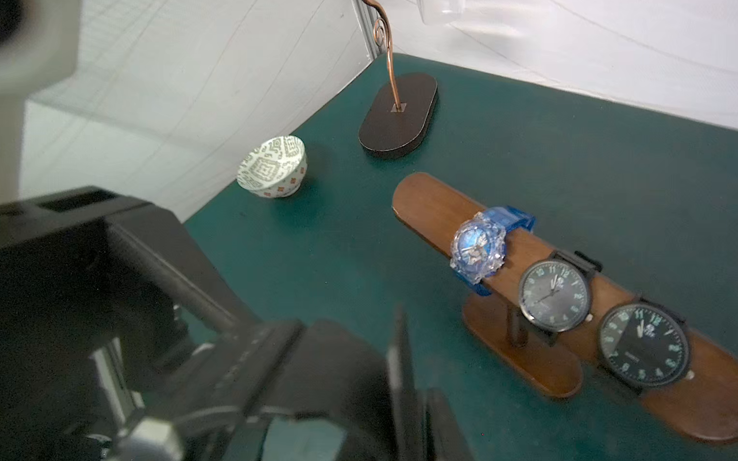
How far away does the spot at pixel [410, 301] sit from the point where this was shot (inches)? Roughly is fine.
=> I'd say 15 in.
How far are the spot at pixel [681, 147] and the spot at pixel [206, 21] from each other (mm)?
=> They're about 727 mm apart.
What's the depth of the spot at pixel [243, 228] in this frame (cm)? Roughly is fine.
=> Roughly 57 cm.
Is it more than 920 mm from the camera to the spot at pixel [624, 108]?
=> nope
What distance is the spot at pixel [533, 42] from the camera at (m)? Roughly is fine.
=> Approximately 0.52 m.
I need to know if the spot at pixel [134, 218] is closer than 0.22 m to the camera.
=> yep
